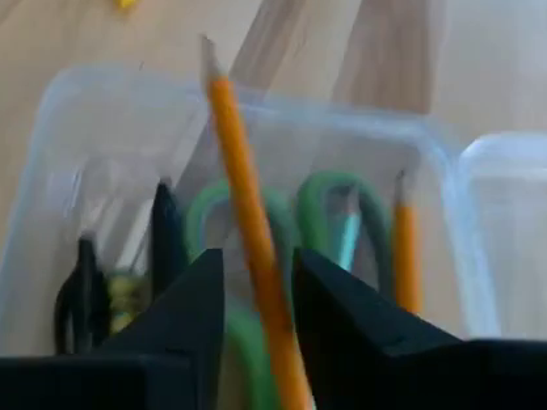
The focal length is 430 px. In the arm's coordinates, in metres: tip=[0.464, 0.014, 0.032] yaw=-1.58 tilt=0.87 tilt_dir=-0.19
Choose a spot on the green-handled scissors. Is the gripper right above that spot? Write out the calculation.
Green-handled scissors: at (310, 235)
Spot straight below the gripper: (230, 295)
Error right in the image ≈ 0.027 m
Error up in the image ≈ 0.020 m
Image right, in the arm's axes = (cos(yaw), sin(yaw)) = (cos(-1.58), sin(-1.58)) = (-0.009, -1.000)
Image up, in the arm's axes = (-sin(yaw), cos(yaw)) = (1.000, -0.009)
Move = error right × image right + error up × image up = 0.027 × (-0.009, -1.000) + 0.020 × (1.000, -0.009) = (0.020, -0.027) m
New position = tip + move = (0.464, 0.014) + (0.020, -0.027) = (0.484, -0.013) m
Distance to move = √(0.020² + (-0.027)²) = 0.034 m
Lined up (within 0.02 m)? 0.034 ≥ 0.02, so no
